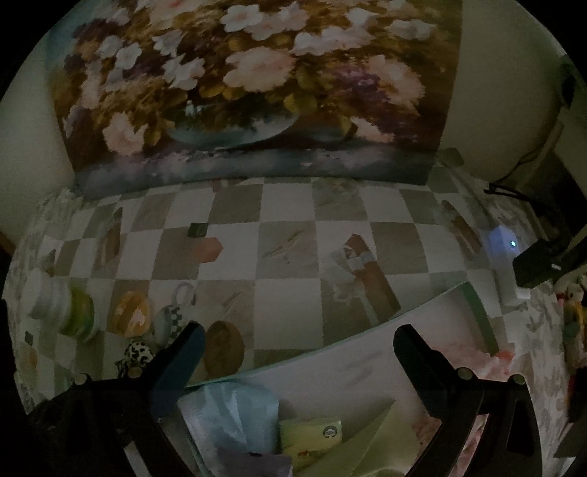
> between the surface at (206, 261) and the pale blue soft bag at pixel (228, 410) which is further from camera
the surface at (206, 261)
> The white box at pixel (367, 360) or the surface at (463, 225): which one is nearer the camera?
the white box at pixel (367, 360)
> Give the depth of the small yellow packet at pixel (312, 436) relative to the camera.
around 12.8 centimetres
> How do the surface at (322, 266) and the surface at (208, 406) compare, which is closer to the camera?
the surface at (208, 406)
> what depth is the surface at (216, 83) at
around 18.4 centimetres
